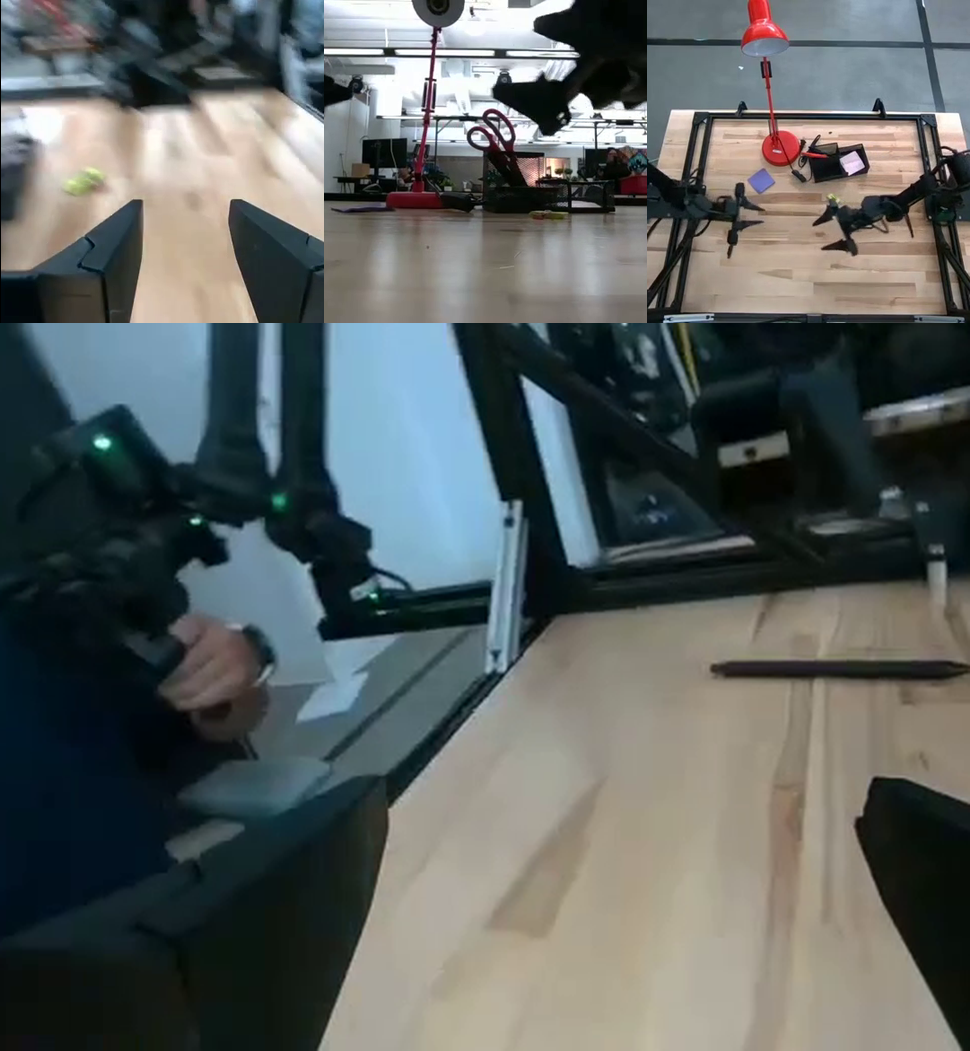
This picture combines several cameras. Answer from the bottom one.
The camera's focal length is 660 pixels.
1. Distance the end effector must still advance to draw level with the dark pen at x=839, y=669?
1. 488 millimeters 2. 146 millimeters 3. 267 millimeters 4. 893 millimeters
3. 267 millimeters
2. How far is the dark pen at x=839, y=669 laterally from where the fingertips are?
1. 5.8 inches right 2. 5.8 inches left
1. 5.8 inches right
